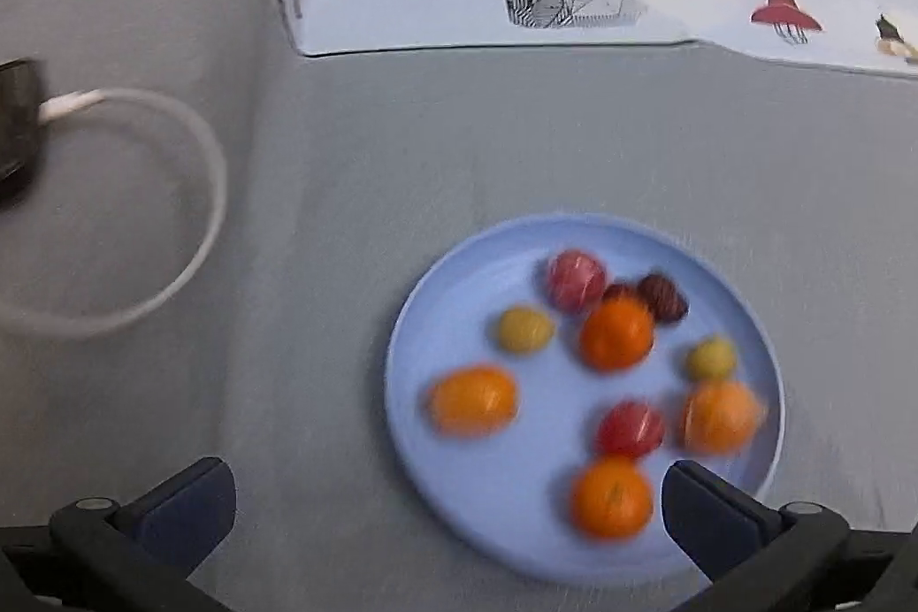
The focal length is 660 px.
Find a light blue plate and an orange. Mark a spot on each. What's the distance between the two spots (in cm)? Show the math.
Light blue plate: at (499, 488), depth: about 29.6 cm
Orange: at (616, 332), depth: about 31.5 cm
Difference across the image: about 9.2 cm
Depth difference = 31.5 - 29.6 = 1.9 cm
Straight-line distance = sqrt(difference across the image^2 + depth difference^2) = sqrt(9.2^2 + 1.9^2) = 9.4 cm
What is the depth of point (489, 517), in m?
0.28
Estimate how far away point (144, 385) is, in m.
0.23
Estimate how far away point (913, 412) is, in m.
0.32
